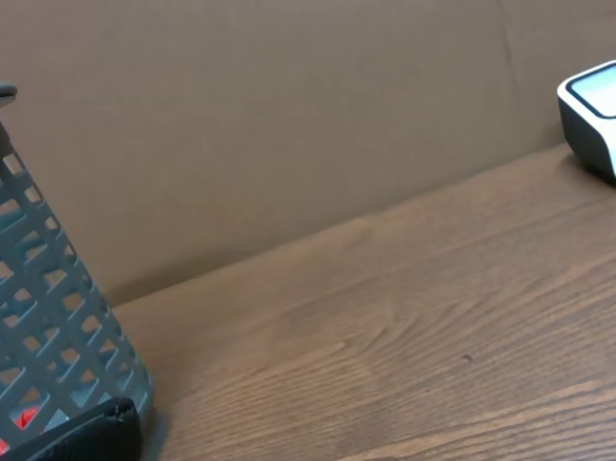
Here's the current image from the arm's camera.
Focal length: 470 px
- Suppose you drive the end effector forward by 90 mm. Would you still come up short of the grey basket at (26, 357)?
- Yes
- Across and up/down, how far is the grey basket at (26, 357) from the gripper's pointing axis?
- Left: 20.4 cm, then down: 9.6 cm
